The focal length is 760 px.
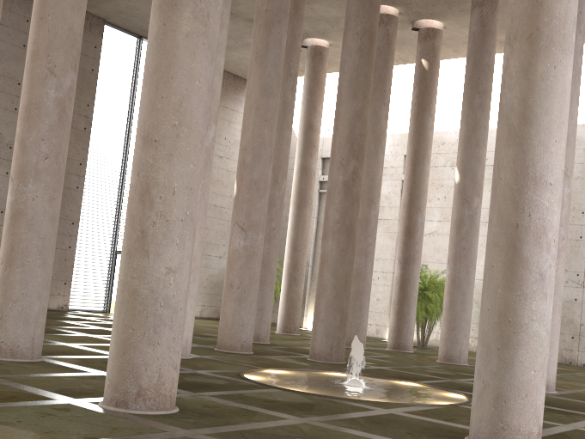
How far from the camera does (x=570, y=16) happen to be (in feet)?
28.3

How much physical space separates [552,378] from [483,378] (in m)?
7.57

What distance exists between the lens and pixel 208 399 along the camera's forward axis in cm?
972

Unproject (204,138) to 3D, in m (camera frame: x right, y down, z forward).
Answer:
(-1.00, -0.93, 8.84)

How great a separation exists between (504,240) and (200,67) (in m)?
3.93

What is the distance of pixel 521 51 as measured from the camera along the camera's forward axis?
28.3 ft

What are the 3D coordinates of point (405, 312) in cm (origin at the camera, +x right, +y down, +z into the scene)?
(352, 288, 2341)

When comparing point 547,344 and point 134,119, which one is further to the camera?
point 134,119

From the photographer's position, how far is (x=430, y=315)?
85.3 feet

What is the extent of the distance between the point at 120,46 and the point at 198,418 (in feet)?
75.3

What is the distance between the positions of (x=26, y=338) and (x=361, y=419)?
18.1 ft

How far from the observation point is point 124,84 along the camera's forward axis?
95.2ft

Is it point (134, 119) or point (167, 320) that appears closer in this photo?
point (167, 320)

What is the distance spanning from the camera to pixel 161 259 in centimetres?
839

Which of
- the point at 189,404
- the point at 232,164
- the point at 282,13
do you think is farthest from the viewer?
the point at 232,164

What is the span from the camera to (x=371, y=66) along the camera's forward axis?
17.5 m

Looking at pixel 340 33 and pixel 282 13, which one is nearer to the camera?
pixel 282 13

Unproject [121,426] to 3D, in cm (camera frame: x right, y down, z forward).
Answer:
(-166, 201, 741)

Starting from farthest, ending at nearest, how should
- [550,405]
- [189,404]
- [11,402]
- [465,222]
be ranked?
[465,222]
[550,405]
[189,404]
[11,402]

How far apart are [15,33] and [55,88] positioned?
14.8 m

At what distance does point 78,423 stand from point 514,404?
4.54 m

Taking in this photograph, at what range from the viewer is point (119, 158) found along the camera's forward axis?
28890mm

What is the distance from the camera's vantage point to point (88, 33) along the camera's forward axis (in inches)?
1078
